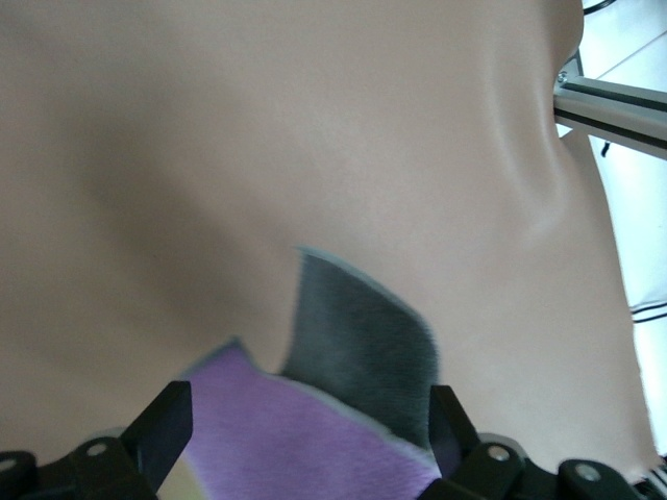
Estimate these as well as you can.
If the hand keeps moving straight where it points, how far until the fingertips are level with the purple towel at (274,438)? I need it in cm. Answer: 4
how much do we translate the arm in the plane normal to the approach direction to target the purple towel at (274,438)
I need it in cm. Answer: left: 2, down: 4
